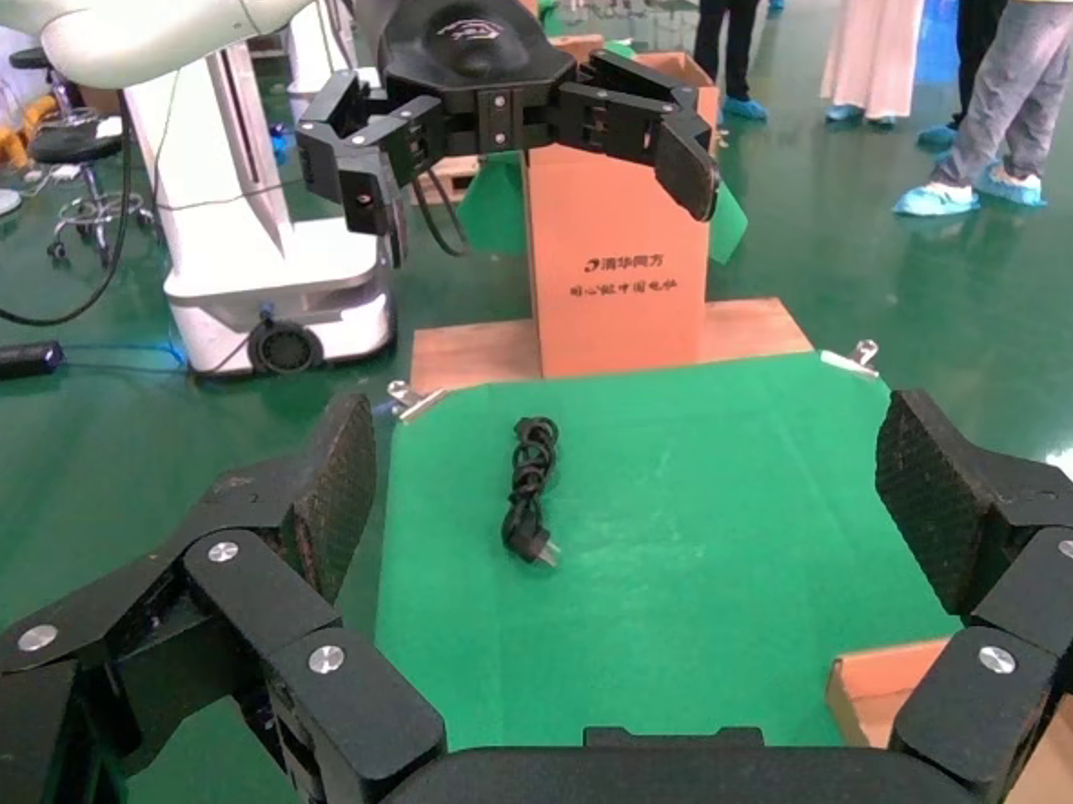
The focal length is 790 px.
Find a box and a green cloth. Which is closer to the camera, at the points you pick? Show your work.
Box: pixel (616, 242), depth ≈ 121.7 cm
Green cloth: pixel (738, 572), depth ≈ 73.2 cm
Compare the depths: 73.2 < 121.7
Closer to the camera: green cloth
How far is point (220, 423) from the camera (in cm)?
148.0
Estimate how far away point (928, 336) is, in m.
1.680
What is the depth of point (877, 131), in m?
2.791
